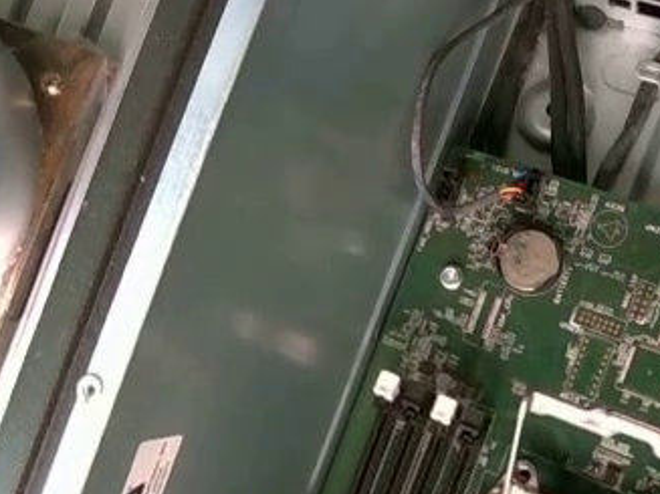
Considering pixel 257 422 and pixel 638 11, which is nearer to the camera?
pixel 257 422

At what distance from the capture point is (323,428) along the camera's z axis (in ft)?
0.860

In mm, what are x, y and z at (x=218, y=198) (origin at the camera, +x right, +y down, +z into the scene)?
(-21, -9, 163)

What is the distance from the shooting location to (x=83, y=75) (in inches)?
13.82

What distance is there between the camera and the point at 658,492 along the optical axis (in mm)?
234

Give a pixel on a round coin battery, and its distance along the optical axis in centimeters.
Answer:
(527, 259), 25.5 centimeters

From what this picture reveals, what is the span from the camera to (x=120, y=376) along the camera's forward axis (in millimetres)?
137

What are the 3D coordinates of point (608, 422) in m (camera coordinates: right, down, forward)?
(0.088, 0.056, 0.242)

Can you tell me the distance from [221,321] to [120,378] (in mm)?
46

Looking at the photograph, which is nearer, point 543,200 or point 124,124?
point 124,124

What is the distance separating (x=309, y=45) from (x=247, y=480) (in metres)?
0.120

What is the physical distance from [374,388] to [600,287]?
80 millimetres

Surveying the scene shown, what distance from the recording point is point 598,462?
242 mm

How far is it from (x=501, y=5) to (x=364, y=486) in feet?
0.540

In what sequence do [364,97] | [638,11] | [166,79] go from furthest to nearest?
1. [638,11]
2. [364,97]
3. [166,79]

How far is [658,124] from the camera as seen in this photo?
264mm

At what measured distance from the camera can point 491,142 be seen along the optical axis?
0.931 feet

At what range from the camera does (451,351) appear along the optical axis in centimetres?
26.4
